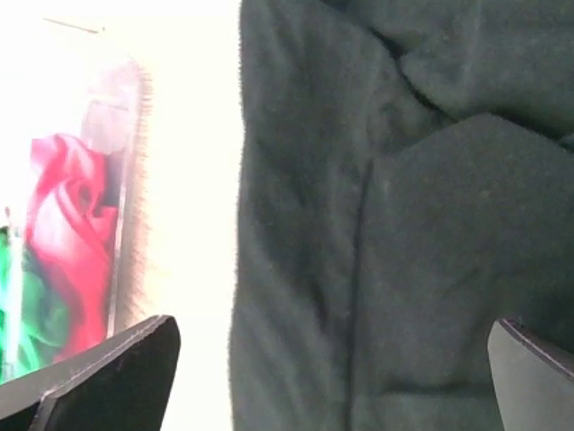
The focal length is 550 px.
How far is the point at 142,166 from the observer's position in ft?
1.48

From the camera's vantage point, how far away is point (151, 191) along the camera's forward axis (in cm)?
43.4

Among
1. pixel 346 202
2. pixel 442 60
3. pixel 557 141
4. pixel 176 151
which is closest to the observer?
pixel 557 141

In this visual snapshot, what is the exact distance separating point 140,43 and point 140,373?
1.287 ft

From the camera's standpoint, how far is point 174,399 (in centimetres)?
37.6

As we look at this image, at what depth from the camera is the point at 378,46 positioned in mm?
202

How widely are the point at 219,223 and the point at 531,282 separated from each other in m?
0.21

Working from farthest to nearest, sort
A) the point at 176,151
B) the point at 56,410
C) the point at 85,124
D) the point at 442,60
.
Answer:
the point at 85,124, the point at 176,151, the point at 442,60, the point at 56,410

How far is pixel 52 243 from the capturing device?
1.553 ft

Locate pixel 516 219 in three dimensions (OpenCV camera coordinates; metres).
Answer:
(0.067, 0.001, 0.153)

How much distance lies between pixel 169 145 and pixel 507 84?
28.8 cm

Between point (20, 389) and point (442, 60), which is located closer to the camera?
point (20, 389)

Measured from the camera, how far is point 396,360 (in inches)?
7.31

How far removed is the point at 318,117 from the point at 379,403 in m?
0.11

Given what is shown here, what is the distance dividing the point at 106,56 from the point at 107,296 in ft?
0.73

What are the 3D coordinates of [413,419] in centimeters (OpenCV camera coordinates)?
(4.3, 6.9, 17.7)

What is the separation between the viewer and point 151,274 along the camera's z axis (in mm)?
430

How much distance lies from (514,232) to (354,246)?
6.7 cm

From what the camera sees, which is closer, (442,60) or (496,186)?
(496,186)

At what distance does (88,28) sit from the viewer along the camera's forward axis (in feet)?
1.77

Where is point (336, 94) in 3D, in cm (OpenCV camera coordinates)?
(1.9, -4.6, 21.4)

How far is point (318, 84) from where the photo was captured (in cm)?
21.8

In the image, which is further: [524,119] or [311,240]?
[311,240]
